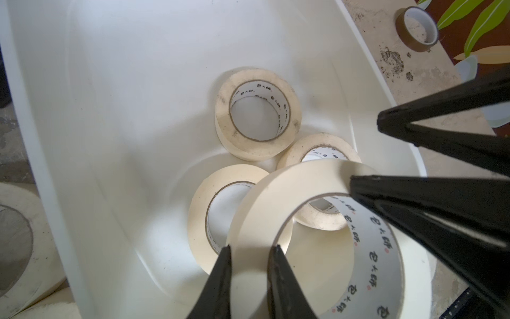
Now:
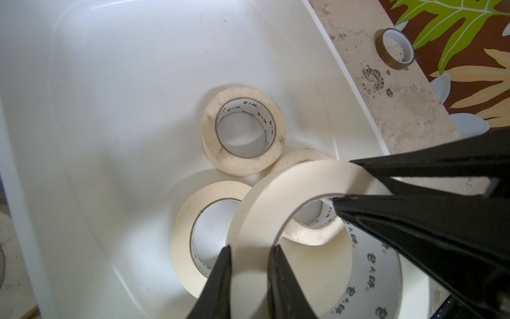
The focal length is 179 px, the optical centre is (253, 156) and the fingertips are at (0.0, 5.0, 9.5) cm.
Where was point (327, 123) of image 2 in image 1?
[344, 107]
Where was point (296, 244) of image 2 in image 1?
[309, 230]
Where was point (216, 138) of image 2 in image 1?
[230, 120]
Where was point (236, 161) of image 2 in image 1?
[250, 145]
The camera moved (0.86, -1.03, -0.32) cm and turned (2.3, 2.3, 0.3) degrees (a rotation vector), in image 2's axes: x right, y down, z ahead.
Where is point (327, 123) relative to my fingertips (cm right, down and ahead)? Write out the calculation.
Match in image 1: (344, 107)
Lens distortion: small
With the camera's turn undone = (344, 107) rotated by (-2.3, -2.3, -0.3) degrees = (334, 115)
Shift in y = 115 − 123 = -8 px, too small to triangulate
Depth by eye ≈ 26.8 cm
Right of the camera ≈ 11.1 cm
Down from the camera ≈ -4.6 cm
Offset = (right, down, depth) − fingertips = (11.1, -4.6, 26.8) − (0.0, 5.0, 9.5) = (11.1, -9.6, 17.3) cm
Between the fingers? no
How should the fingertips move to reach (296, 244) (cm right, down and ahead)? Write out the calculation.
Match in image 1: (309, 230)
Lens distortion: small
With the camera's turn undone = (309, 230) rotated by (-2.3, -2.3, -0.3) degrees = (303, 237)
Shift in x = 303 − 296 = 7 px, too small to triangulate
Depth by eye ≈ 24.3 cm
Right of the camera ≈ 5.8 cm
Down from the camera ≈ 11.2 cm
Offset = (right, down, depth) − fingertips = (5.8, 11.2, 24.3) − (0.0, 5.0, 9.5) = (5.8, 6.2, 14.8) cm
Between the fingers? no
